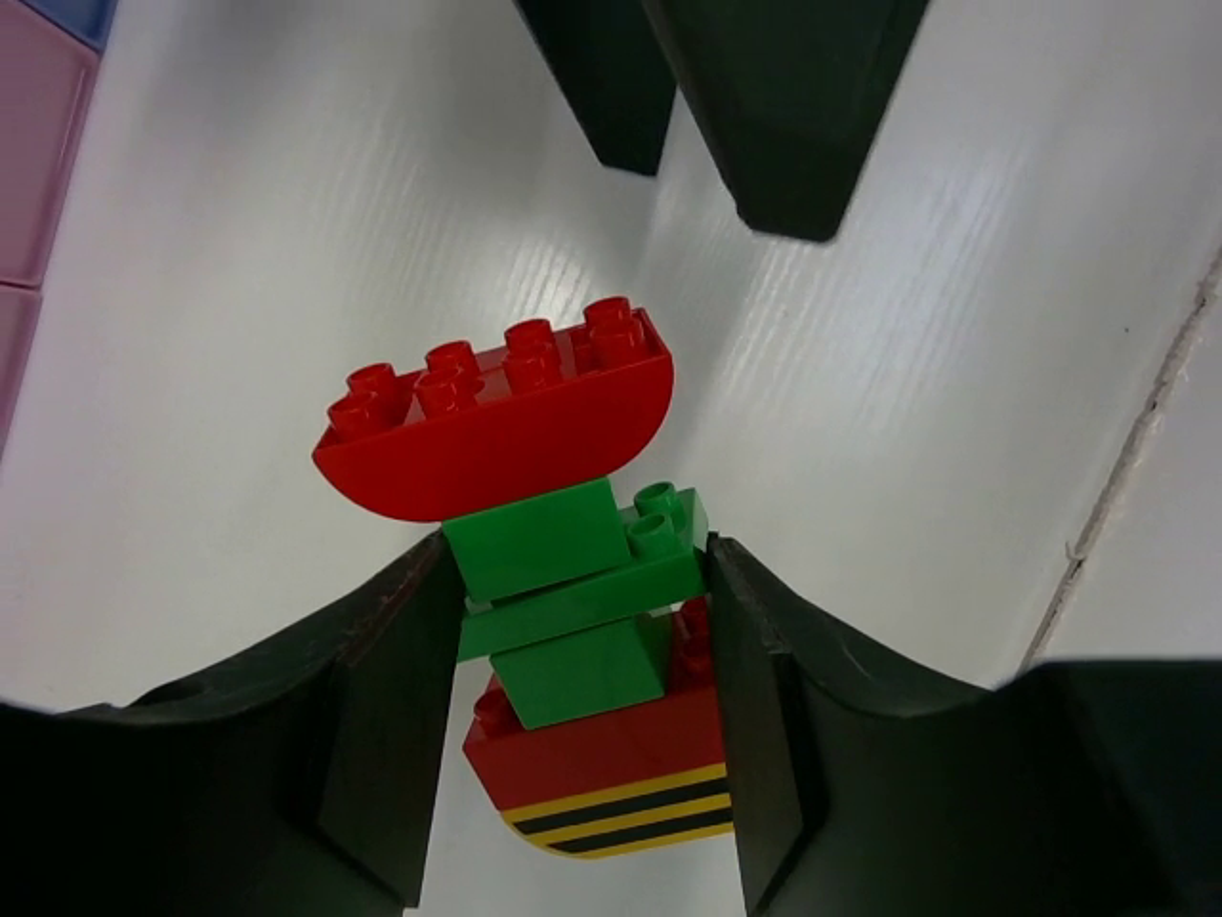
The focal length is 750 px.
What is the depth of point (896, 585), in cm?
24.7
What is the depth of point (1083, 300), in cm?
24.0
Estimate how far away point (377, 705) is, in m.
0.095
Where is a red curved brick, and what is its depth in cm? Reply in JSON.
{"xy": [497, 411], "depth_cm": 12.6}
